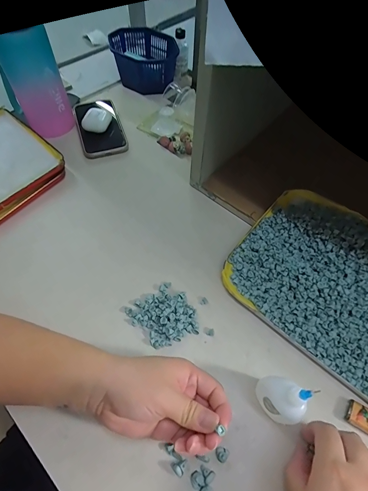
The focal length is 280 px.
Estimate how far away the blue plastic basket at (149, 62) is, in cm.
60.6
